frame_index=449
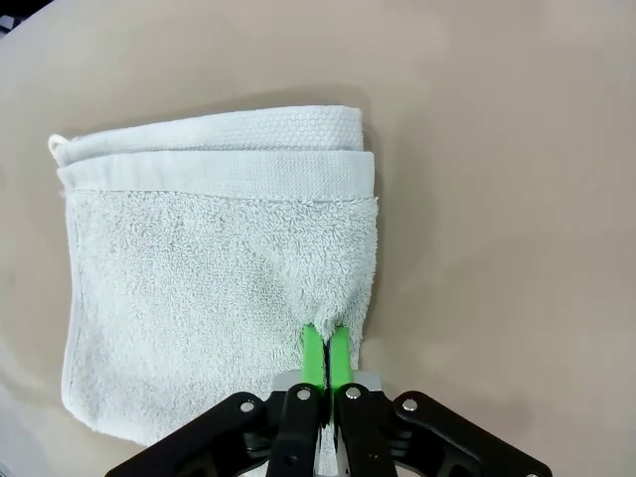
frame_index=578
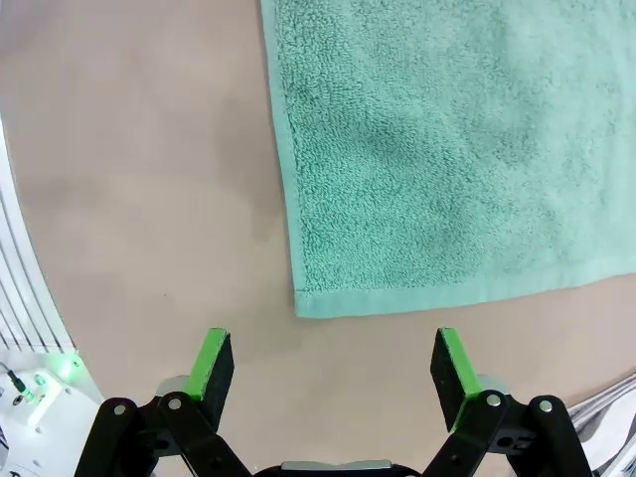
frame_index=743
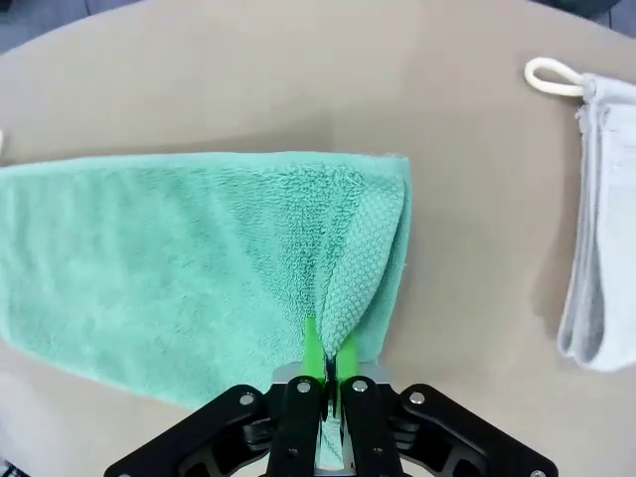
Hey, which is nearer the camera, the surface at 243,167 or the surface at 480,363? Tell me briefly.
The surface at 243,167 is nearer.

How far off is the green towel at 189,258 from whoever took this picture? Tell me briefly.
Somewhere near 19.0 centimetres.

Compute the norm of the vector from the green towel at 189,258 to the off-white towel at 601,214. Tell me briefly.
The distance is about 23.9 centimetres.

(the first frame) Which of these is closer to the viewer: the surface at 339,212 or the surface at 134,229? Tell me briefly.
The surface at 339,212 is in front.

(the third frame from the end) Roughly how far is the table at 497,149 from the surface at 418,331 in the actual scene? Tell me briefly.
Somewhere around 8.7 centimetres.

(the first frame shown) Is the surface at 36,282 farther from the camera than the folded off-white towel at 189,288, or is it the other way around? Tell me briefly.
It would be the surface at 36,282.

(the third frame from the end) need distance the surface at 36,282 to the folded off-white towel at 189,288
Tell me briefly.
Roughly 18.1 centimetres in a straight line.

